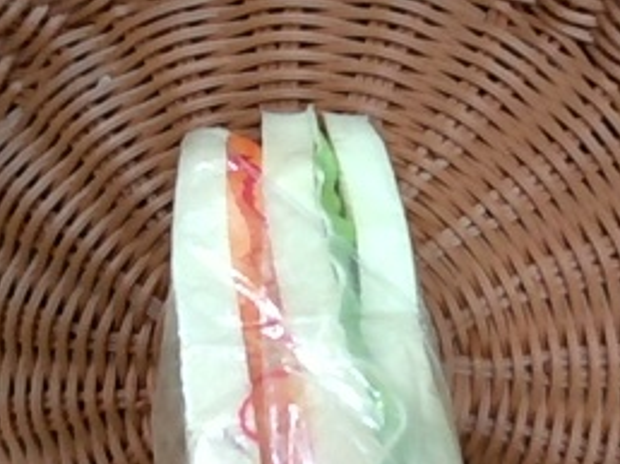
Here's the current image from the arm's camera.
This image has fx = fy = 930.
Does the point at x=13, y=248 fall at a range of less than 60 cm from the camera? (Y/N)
Y
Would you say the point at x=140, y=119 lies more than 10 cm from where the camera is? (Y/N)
Y
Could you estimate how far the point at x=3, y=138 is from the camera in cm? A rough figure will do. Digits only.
26
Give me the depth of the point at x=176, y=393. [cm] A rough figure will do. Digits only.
18
